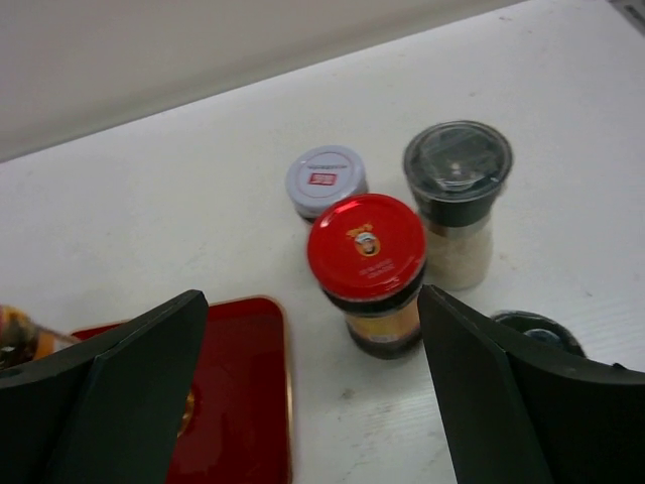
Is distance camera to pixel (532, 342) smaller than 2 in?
No
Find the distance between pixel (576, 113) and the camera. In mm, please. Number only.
388
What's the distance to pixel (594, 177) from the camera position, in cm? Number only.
34.8
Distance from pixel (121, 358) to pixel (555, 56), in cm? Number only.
51.4
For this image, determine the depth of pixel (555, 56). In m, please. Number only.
0.433
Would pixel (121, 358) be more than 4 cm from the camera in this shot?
Yes
